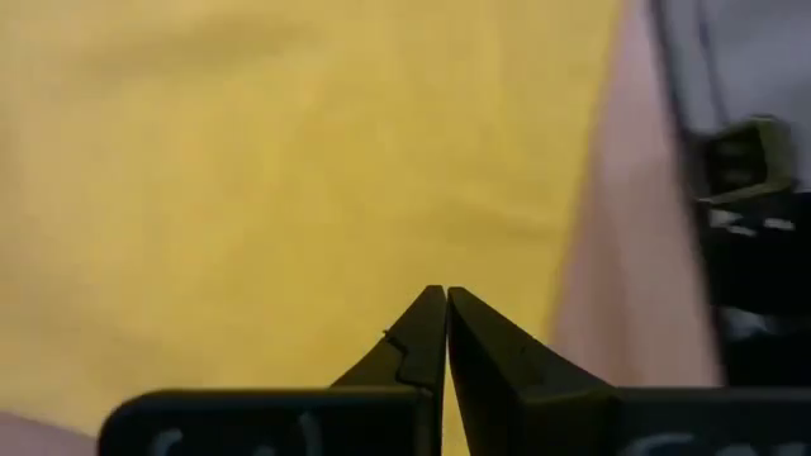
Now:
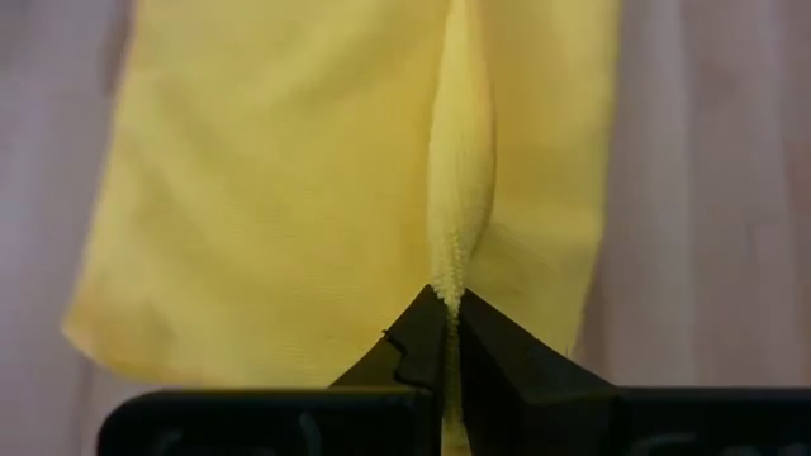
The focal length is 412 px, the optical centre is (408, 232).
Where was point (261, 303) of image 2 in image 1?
out of view
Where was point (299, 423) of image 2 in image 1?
on the gripper
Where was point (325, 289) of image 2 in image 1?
out of view
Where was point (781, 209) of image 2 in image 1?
[587, 350]
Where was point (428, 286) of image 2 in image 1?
on the gripper
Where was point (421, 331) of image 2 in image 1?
on the gripper
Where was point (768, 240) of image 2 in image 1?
hidden
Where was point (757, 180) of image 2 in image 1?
[570, 326]
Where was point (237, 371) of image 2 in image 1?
out of view
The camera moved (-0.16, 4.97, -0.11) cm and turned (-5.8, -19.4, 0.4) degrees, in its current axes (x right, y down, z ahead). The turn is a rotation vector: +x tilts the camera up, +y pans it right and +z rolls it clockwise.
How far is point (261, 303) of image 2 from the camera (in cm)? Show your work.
In image 1: out of view, so can't triangulate
Estimated depth ≈ 15.0 cm
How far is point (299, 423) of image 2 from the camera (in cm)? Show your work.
In image 1: it moves with the camera, so can't triangulate
Estimated depth ≈ 3.5 cm
